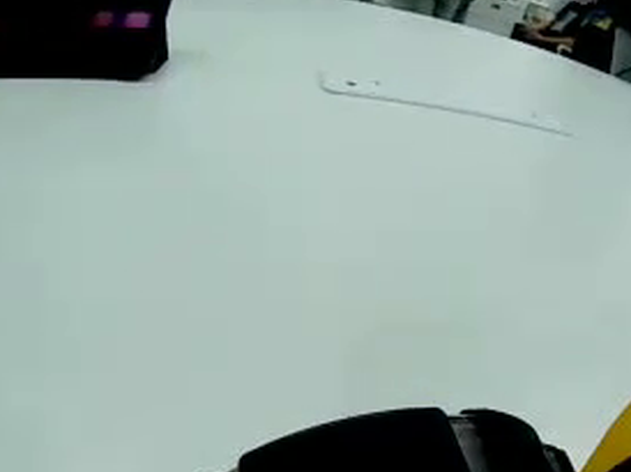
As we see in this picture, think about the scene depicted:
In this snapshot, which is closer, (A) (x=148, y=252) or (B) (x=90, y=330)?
(B) (x=90, y=330)

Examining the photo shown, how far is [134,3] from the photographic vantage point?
1.291 feet

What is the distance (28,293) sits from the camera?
0.637ft

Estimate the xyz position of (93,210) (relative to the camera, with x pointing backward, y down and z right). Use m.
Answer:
(-0.249, -0.015, -0.123)

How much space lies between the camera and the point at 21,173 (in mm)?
266

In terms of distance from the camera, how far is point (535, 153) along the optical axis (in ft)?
1.446

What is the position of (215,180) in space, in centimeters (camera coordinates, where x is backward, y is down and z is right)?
(-29.1, -3.4, -6.1)

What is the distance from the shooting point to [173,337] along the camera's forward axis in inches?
7.54

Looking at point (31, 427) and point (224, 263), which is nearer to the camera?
point (31, 427)

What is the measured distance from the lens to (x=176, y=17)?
2.020 feet

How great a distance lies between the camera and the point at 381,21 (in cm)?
83.1

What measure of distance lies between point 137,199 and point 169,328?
0.099 meters

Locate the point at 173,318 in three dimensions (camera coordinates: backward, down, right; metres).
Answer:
(-0.199, 0.034, -0.061)

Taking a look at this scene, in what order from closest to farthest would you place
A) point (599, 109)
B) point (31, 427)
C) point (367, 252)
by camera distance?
point (31, 427), point (367, 252), point (599, 109)

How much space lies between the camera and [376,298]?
23.1cm

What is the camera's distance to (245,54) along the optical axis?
50.7 cm

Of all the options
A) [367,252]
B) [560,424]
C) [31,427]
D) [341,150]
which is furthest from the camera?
[341,150]

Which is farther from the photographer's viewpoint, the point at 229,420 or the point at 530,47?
the point at 530,47

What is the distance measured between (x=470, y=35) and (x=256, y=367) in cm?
97.3

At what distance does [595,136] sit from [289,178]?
46.3 cm

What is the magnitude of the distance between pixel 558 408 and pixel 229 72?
403mm

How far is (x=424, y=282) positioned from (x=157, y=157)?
18.5cm

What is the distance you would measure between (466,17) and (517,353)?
12.090 ft
